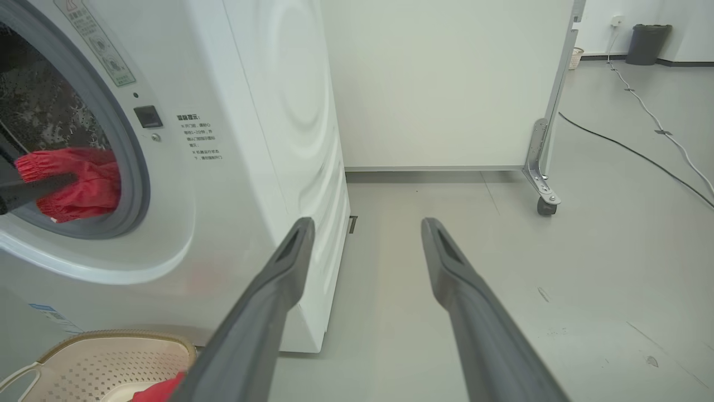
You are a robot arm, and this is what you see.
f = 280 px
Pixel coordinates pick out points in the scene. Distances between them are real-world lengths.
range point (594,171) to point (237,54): 1196 millimeters
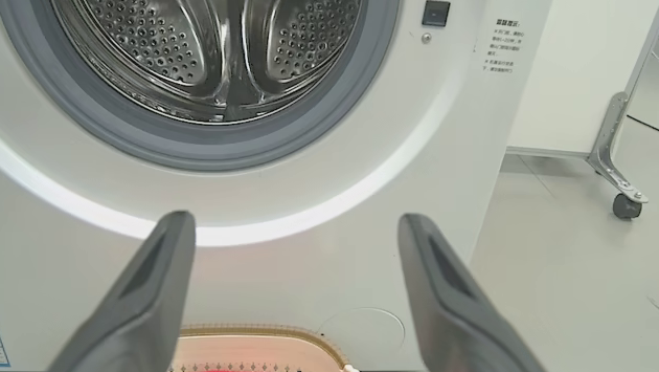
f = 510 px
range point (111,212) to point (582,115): 1066 millimeters
